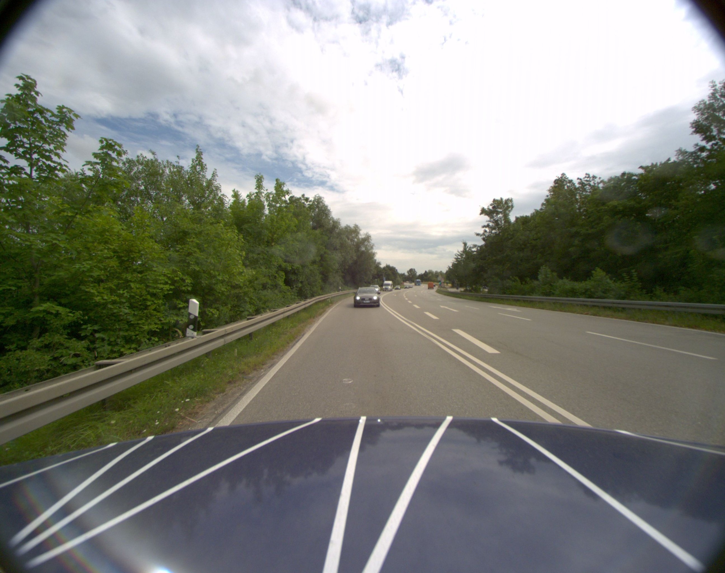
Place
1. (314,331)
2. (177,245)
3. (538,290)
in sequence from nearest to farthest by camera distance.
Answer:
(177,245) < (314,331) < (538,290)

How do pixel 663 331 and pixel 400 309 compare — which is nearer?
pixel 663 331

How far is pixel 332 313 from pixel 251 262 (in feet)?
17.9

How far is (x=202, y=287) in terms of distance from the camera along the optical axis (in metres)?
6.80

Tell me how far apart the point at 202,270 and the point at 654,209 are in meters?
27.2

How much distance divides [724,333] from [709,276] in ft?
15.0

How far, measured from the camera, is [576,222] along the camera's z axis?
73.2ft

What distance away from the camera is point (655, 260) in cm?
1695

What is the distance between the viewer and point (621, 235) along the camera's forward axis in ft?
59.2

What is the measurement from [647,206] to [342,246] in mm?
33541

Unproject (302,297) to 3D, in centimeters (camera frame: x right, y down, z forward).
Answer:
(-489, 64, 2014)

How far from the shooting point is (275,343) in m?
6.88

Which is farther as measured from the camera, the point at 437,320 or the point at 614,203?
the point at 614,203

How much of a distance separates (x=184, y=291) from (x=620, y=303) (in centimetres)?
1693

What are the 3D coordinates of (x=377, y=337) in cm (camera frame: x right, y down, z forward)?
(43, 154, 823)

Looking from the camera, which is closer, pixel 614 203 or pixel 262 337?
pixel 262 337

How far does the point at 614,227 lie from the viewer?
1836 cm

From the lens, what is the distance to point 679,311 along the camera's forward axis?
910 centimetres

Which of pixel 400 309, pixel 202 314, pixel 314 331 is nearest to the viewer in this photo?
pixel 202 314

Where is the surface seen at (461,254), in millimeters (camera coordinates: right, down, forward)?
(17848, -6285, 46410)

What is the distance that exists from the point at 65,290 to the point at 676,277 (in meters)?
32.3

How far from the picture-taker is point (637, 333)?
809 centimetres

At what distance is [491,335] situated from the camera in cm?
822
